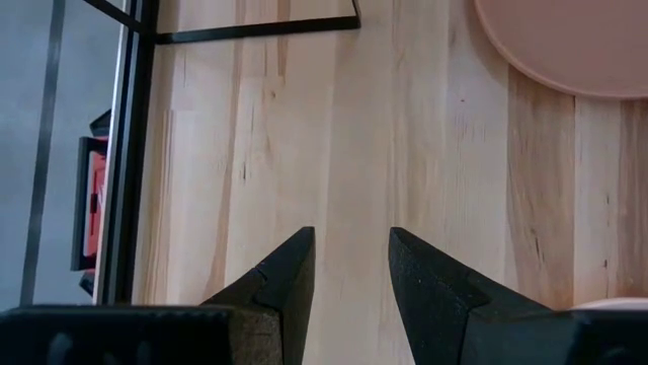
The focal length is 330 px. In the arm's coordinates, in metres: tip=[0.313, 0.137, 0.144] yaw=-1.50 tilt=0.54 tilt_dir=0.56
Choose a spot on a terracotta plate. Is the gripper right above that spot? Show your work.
Terracotta plate: at (572, 41)
Going straight down, the gripper lands at: (393, 232)
Offset right in the image ~ 0.134 m
Offset up in the image ~ 0.138 m
Image right, in the arm's axes = (cos(yaw), sin(yaw)) = (cos(-1.50), sin(-1.50)) = (0.071, -0.997)
Image up, in the arm's axes = (-sin(yaw), cos(yaw)) = (0.997, 0.071)
Move = offset right * image right + offset up * image up = 0.134 * (0.071, -0.997) + 0.138 * (0.997, 0.071) = (0.147, -0.124) m
New position = tip + move = (0.313, 0.137) + (0.147, -0.124) = (0.460, 0.013) m
Length of the move = sqrt(0.147**2 + (-0.124)**2) = 0.192 m
Lined up (within 0.02 m)? 0.192 >= 0.02, so no
